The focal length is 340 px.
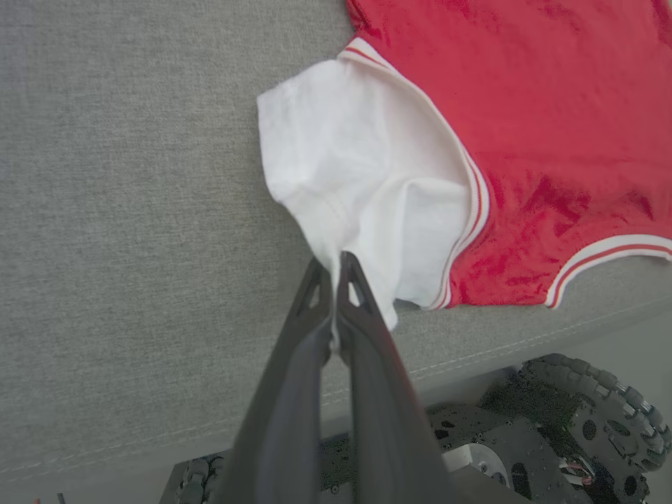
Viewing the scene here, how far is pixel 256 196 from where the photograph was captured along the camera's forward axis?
16.0cm

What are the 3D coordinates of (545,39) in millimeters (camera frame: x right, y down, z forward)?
(140, -142, 222)

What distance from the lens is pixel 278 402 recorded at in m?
0.062

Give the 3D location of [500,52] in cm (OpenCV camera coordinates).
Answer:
(10.2, -12.4, 20.8)

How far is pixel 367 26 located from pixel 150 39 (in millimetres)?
108

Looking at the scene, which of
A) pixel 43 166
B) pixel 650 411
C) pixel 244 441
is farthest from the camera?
pixel 650 411

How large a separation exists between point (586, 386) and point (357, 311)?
19.73 inches

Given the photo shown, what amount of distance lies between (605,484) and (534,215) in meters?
0.402

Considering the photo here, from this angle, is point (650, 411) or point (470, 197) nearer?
point (470, 197)

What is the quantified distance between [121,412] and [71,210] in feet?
0.290

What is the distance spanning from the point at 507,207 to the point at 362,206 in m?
0.088

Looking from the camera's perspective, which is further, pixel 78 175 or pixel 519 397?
pixel 519 397

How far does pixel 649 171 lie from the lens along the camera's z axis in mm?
226

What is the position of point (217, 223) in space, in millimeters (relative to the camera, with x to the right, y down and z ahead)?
(-54, -13, 154)

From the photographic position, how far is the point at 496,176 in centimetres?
17.5

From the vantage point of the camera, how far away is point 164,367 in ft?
0.484

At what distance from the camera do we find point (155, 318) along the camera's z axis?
0.477 ft

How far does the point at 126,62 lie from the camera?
0.145 meters

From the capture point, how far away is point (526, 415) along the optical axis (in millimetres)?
448

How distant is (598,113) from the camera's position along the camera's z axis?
236 millimetres

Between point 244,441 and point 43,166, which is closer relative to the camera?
point 244,441

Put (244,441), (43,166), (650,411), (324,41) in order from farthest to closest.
(650,411) → (324,41) → (43,166) → (244,441)
